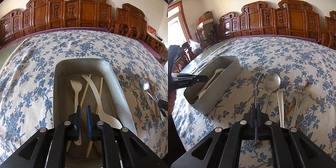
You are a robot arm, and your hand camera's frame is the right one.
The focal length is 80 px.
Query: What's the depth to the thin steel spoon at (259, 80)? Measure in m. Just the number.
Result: 0.228
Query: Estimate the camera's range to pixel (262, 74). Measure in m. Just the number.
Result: 0.241
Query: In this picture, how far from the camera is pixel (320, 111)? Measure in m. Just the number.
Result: 0.119
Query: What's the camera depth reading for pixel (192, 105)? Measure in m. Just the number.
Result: 0.144
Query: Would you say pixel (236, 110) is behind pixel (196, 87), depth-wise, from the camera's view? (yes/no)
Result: No
